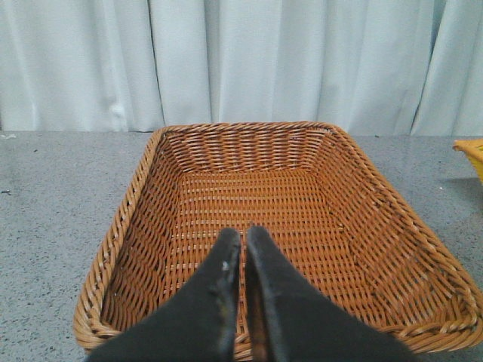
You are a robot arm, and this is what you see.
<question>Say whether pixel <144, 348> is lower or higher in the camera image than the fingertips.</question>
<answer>Lower.</answer>
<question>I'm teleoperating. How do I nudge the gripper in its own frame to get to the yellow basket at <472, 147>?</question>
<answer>27.5 centimetres to the right, 6.2 centimetres down, 31.9 centimetres forward.</answer>
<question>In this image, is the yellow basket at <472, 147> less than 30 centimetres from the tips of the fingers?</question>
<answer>No.</answer>
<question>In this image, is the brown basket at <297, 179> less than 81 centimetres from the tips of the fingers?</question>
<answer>Yes.</answer>
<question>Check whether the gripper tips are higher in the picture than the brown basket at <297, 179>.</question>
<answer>No.</answer>
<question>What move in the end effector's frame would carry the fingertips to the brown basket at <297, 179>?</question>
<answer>7.5 centimetres to the right, 10.8 centimetres down, 33.6 centimetres forward.</answer>
